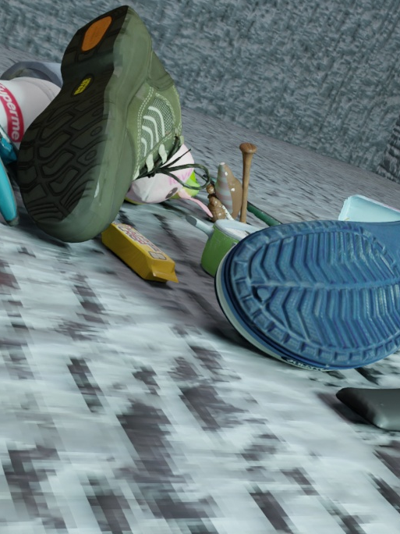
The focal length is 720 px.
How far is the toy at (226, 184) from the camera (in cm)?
82.5
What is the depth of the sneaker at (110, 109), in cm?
61.4
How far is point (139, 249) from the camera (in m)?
0.551
